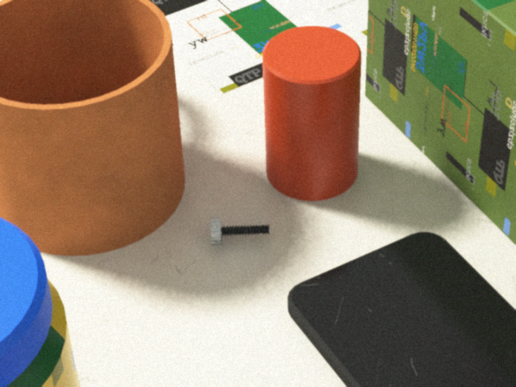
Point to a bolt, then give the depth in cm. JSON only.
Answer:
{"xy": [235, 230], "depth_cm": 52.4}

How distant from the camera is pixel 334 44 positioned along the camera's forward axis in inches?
20.49

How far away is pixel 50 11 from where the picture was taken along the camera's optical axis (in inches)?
21.38

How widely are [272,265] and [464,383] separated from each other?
0.101 m

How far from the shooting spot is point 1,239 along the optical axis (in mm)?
333

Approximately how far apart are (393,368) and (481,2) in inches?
5.79

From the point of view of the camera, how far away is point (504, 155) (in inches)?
19.87

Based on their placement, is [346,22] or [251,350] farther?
[346,22]

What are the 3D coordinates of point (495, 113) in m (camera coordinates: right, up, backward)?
(0.096, 0.033, -0.500)

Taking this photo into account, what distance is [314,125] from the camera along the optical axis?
0.516m

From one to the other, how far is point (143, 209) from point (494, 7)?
0.167 meters

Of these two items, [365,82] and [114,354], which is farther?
[365,82]

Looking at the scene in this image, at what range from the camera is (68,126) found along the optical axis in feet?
1.571

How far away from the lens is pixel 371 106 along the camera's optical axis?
0.596m

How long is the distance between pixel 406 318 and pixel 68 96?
0.648ft

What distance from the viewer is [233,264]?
0.519m

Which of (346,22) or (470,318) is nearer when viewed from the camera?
(470,318)

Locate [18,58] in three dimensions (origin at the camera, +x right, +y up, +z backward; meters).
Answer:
(-0.107, 0.060, -0.549)
